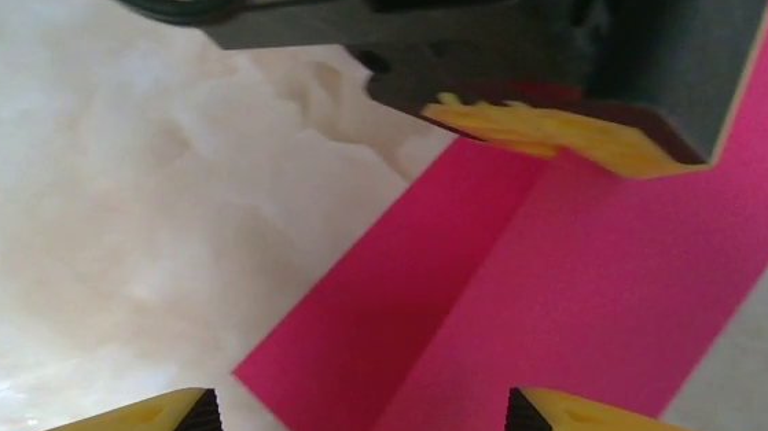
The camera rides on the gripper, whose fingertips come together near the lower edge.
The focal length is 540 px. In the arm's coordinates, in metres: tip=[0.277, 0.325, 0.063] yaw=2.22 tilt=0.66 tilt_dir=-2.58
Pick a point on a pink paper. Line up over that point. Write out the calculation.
Pink paper: pixel (335, 361)
Going straight down, the gripper lands at: (349, 382)
Offset right in the picture: about -0.004 m
Offset up in the picture: about 0.005 m
Picture right, in the arm's axes = (cos(yaw), sin(yaw)) = (cos(2.22), sin(2.22)) = (-0.605, 0.797)
Picture up, in the arm's axes = (-sin(yaw), cos(yaw)) = (-0.797, -0.605)
Move = offset right * picture right + offset up * picture up = -0.004 * (-0.605, 0.797) + 0.005 * (-0.797, -0.605) = (-0.002, -0.006) m
Goal = tip + move = (0.277, 0.325) + (-0.002, -0.006) = (0.275, 0.319) m
Length of the move = sqrt((-0.002)^2 + (-0.006)^2) = 0.006 m
Already lined up (within 0.02 m)? 0.006 < 0.02, so yes
